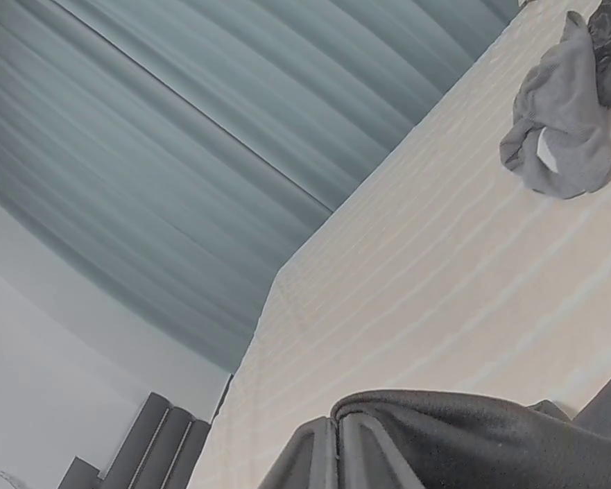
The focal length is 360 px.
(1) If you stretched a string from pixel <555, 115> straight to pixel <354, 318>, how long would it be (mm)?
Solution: 511 mm
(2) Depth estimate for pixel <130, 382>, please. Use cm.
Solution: 230.0 cm
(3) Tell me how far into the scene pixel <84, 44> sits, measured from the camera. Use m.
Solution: 1.591 m
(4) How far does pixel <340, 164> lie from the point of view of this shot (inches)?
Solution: 67.2 in
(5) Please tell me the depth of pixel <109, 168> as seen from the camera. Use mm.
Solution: 1959 mm
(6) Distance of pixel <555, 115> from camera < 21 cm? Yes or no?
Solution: no
